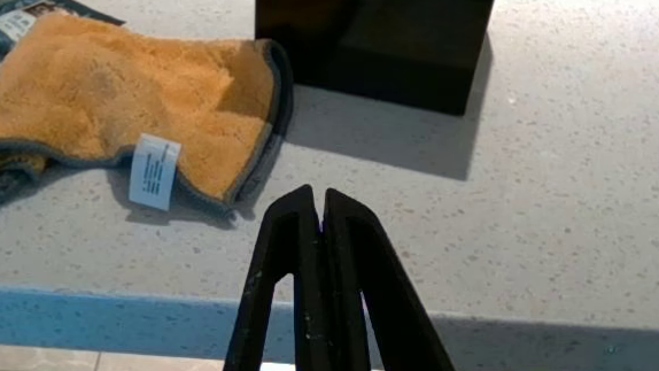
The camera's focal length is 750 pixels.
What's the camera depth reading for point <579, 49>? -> 545 mm
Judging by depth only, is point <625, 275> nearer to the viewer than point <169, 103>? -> Yes
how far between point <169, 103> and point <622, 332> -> 275 mm
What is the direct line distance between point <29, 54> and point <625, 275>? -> 342 mm
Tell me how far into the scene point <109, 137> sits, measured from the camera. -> 393 mm
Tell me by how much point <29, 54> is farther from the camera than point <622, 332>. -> 62 mm
